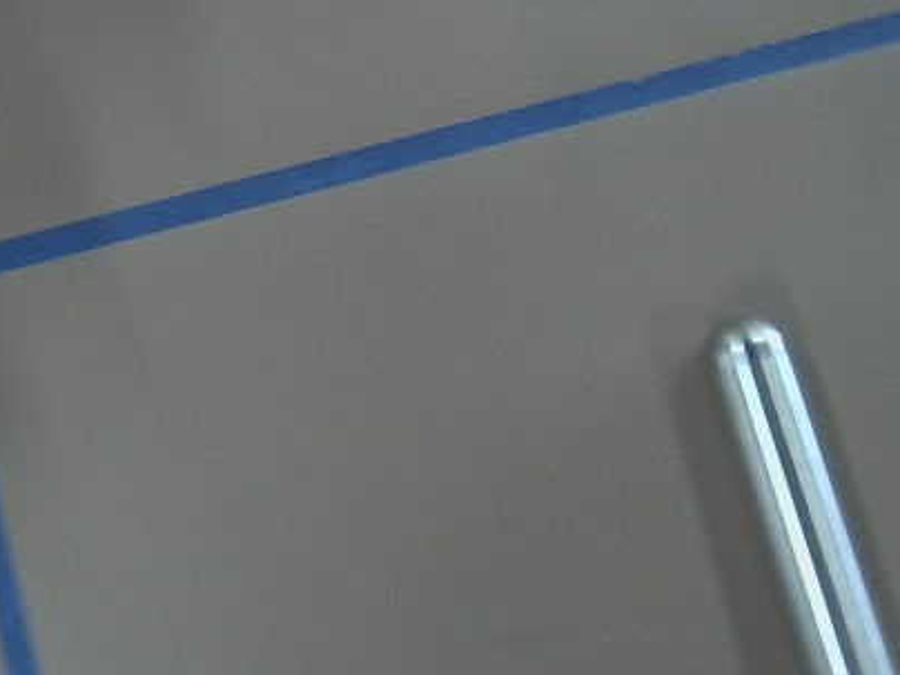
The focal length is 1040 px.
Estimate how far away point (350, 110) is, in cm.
33.1
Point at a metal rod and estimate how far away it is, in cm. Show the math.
Pixel: (840, 631)
Edge pixels: (774, 552), (846, 528)
Apparent size = sqrt((846 - 774)^2 + (552 - 528)^2) = 76 px
Actual size ≈ 2.2 cm
Distance = focal length * actual size / apparent size = 1040 * 2.2 / 76 = 30.1 cm
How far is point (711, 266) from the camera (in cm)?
32.7
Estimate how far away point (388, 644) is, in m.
0.313
